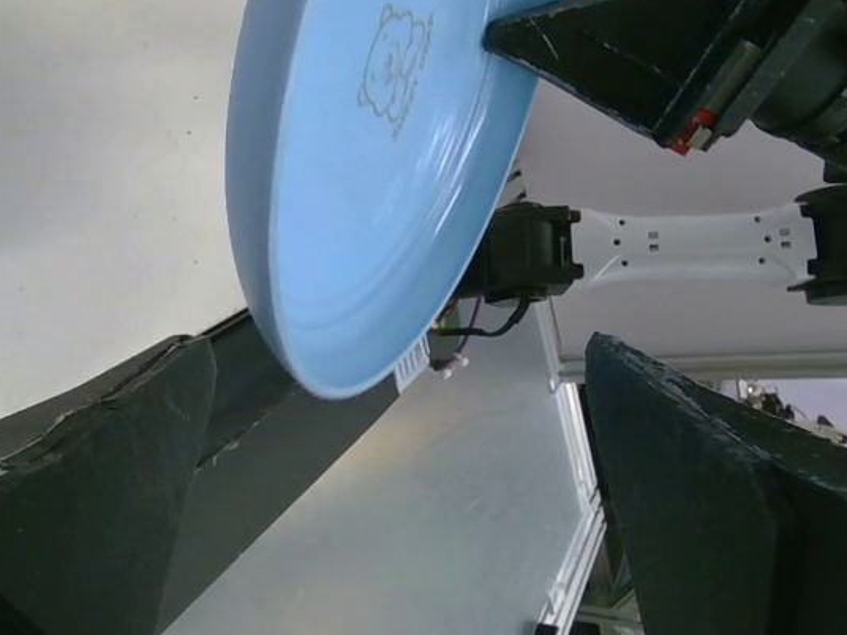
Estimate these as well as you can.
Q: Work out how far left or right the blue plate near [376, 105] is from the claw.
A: left 0.3 in
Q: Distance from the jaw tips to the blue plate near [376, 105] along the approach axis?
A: about 3.6 in
